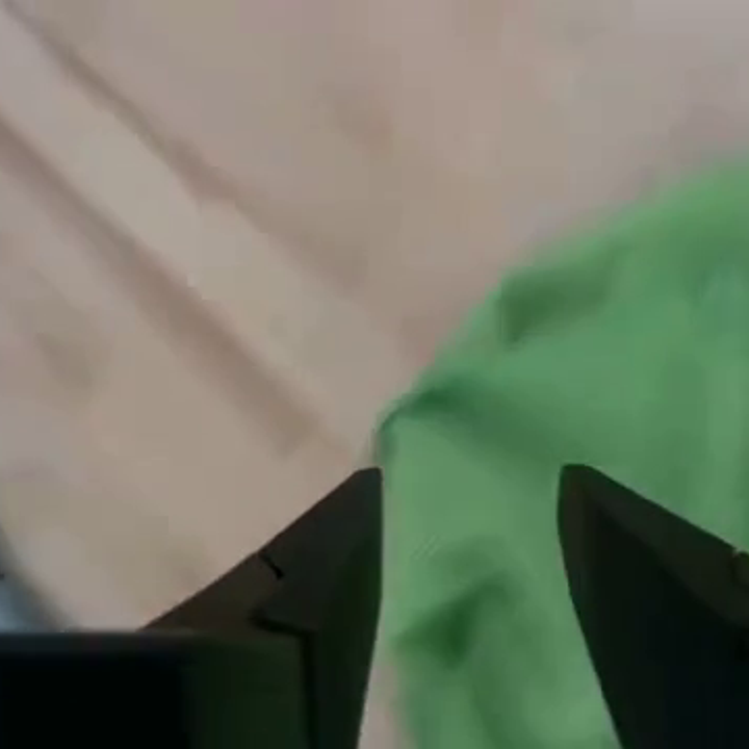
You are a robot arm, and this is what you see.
aim check on the green towel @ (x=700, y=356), tolerance 1.4 inches nope
